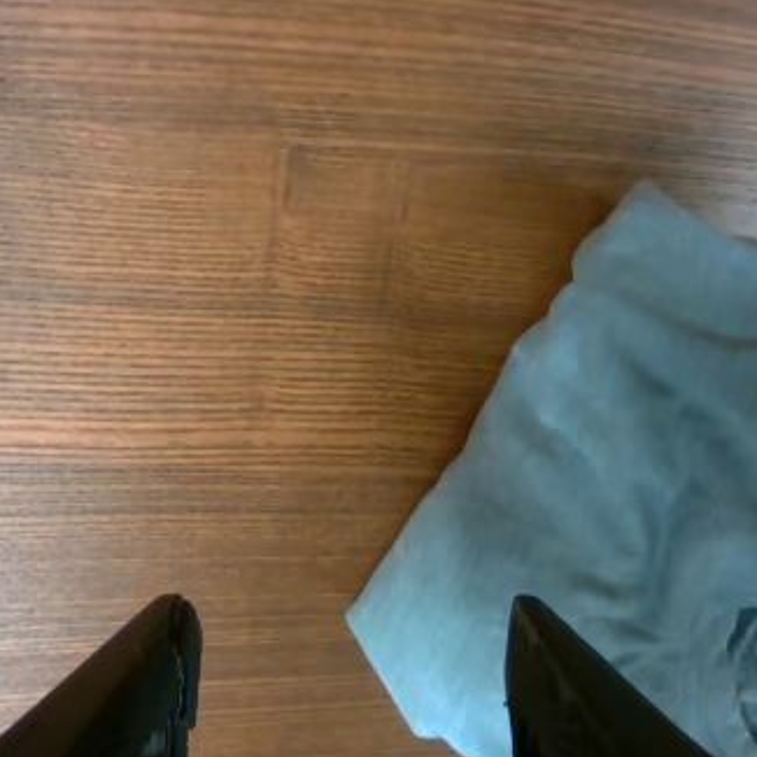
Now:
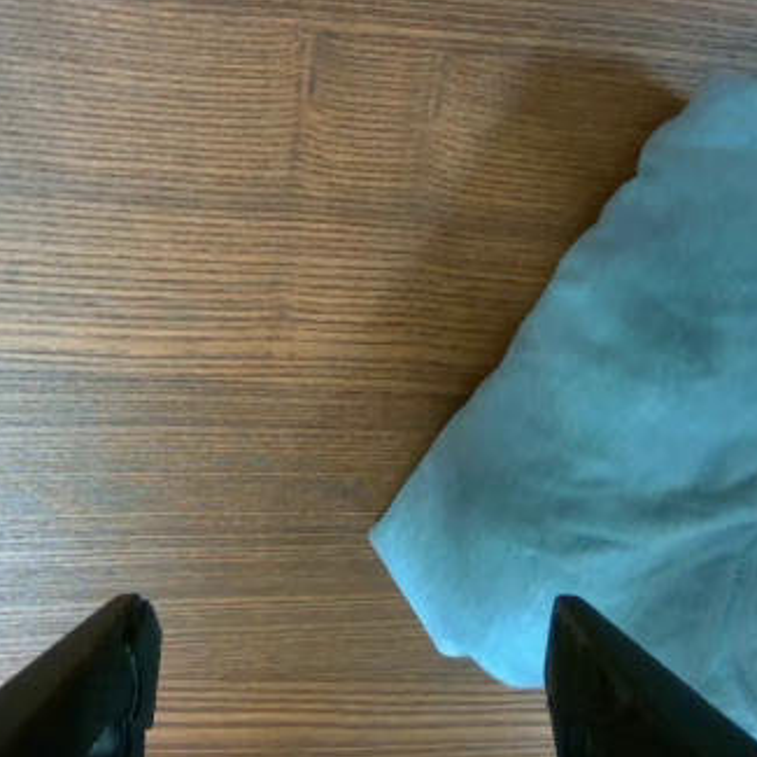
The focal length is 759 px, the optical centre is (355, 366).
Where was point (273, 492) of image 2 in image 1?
[254, 576]
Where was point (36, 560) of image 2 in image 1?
[20, 648]
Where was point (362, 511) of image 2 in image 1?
[339, 592]
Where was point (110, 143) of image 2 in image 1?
[97, 250]
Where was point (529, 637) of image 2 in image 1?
[504, 717]
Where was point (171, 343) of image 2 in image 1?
[154, 435]
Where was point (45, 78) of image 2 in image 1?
[36, 192]
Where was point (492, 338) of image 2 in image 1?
[462, 424]
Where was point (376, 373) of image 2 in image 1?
[351, 459]
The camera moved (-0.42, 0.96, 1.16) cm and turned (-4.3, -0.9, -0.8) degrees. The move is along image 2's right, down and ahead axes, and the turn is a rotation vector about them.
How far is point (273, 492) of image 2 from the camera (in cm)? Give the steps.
Same point in image 1: (254, 576)
Lens distortion: small
Corrected for the turn = (254, 576) rotated by (4.3, 0.9, 0.8) degrees = (265, 514)
Parallax in y = 514 - 492 = 22 px
Pixels from centre = 514 - 366 = 148 px
Depth = (focal length * move down - pixels from centre * move ahead) / parallax = (759 * 0.96 - 148 * 1.16) / 22 = (728.64 - 171.68) / 22 = 556.96 / 22 = 25.3 cm
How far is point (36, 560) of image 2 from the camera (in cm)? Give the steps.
Same point in image 1: (20, 648)
Lens distortion: small
Corrected for the turn = (20, 648) rotated by (4.3, 0.9, 0.8) degrees = (39, 579)
Parallax in y = 579 - 560 = 19 px
Pixels from centre = 579 - 366 = 213 px
Depth = (focal length * move down - pixels from centre * move ahead) / parallax = (759 * 0.96 - 213 * 1.16) / 19 = (728.64 - 247.08) / 19 = 481.56 / 19 = 25.3 cm
